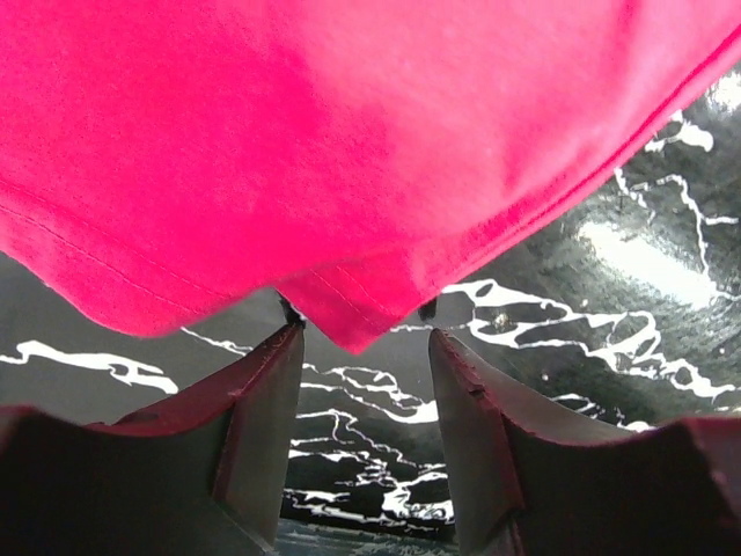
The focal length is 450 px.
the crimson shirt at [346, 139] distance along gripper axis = 0.012 meters
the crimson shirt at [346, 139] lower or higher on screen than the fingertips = higher
